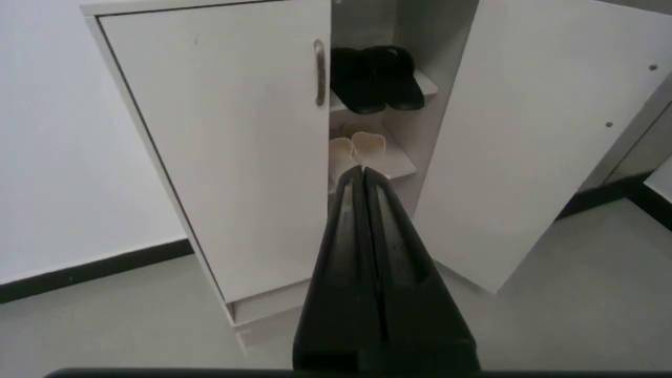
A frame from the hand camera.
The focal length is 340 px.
Hey, which is nearer the camera, the white slippers @ (361, 152) or the black slippers @ (375, 78)? Reply in plain English. Answer: The black slippers.
Looking at this photo, would you say the surface at (79, 127) is nearer to the camera than the surface at (132, 86)? Return a boolean. Answer: false
How far away does the surface at (523, 81) sit from the point where this was shot, in cm? Round it. Reply in plain English. Answer: The camera is 47 centimetres from the surface at (523, 81).
Which of the surface at (182, 179) or the surface at (55, 120) is the shorter distance from the camera? Reply in plain English. Answer: It looks like the surface at (182, 179) is nearer.
How far away from the viewer does the surface at (185, 48) sit, in cm? Round it. Reply in plain English. Answer: Roughly 35 centimetres from the viewpoint.
